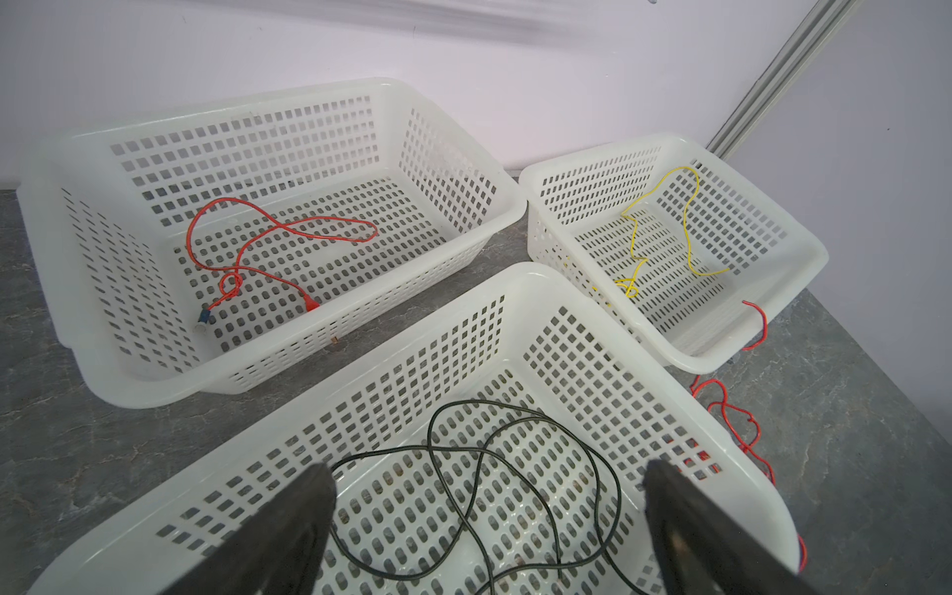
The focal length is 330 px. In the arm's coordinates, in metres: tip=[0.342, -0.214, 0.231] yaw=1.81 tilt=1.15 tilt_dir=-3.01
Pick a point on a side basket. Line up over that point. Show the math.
Side basket: pixel (685, 317)
Spot straight below the gripper: (419, 544)
Error right in the picture ≈ 0.326 m
Error up in the picture ≈ 0.230 m
Picture right, in the arm's axes = (cos(yaw), sin(yaw)) = (cos(1.81), sin(1.81)) = (-0.237, 0.972)
Picture up, in the arm's axes = (-sin(yaw), cos(yaw)) = (-0.972, -0.237)
Move = error right · picture right + error up · picture up = 0.326 · (-0.237, 0.972) + 0.230 · (-0.972, -0.237) = (-0.301, 0.262) m
Goal = tip + move = (0.342, -0.214) + (-0.301, 0.262) = (0.041, 0.048) m
Distance to move = √((-0.301)² + 0.262²) = 0.399 m
Already lined up (within 0.02 m)? 0.399 ≥ 0.02, so no
